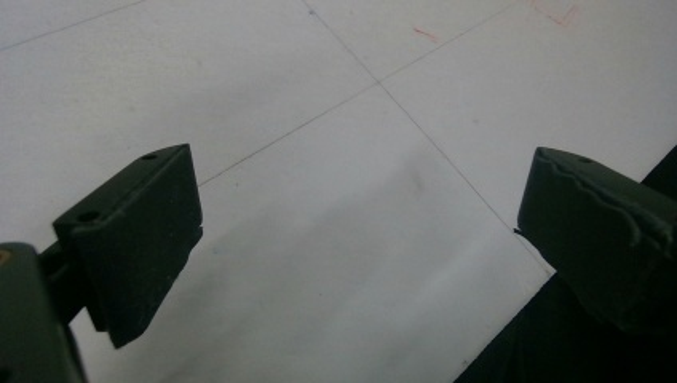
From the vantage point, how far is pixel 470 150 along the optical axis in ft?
0.502

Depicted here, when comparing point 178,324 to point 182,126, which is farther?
point 182,126

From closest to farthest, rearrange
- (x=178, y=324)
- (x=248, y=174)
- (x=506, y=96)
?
1. (x=178, y=324)
2. (x=248, y=174)
3. (x=506, y=96)

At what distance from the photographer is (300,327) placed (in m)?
0.116

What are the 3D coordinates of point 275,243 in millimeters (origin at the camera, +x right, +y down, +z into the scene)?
(-23, 19, 126)

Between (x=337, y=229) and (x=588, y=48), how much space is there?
6.91 inches

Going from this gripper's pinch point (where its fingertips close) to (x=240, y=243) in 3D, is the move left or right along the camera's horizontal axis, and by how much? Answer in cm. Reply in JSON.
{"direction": "left", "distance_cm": 4.0}

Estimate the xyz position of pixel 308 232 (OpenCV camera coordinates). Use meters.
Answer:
(-0.011, 0.015, 0.129)

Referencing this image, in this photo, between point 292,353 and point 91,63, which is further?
point 91,63

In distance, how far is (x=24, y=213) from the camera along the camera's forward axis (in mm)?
118

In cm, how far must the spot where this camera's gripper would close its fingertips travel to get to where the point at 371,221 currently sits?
3.2

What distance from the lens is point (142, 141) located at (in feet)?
0.437

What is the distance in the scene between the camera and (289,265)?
12.4 centimetres

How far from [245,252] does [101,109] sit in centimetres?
8.2

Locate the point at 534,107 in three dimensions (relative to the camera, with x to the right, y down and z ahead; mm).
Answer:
(95, -41, 168)

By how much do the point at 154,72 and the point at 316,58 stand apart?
7.0cm

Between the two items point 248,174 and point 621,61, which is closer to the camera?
point 248,174

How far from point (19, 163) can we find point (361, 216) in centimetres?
12.6

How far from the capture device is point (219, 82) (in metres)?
0.148

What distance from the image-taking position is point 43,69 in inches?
5.47

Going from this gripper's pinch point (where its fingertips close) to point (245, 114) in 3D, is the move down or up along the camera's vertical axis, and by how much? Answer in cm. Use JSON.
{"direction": "up", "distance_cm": 2.8}

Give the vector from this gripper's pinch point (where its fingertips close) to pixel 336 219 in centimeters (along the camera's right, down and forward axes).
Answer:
(-0.6, 1.5, 2.5)

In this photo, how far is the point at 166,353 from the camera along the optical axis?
10.8 cm

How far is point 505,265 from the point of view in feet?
0.443

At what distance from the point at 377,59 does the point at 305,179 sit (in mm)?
72

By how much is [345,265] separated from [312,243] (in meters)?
0.015

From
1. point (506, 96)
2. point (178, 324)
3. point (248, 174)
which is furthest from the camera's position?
point (506, 96)
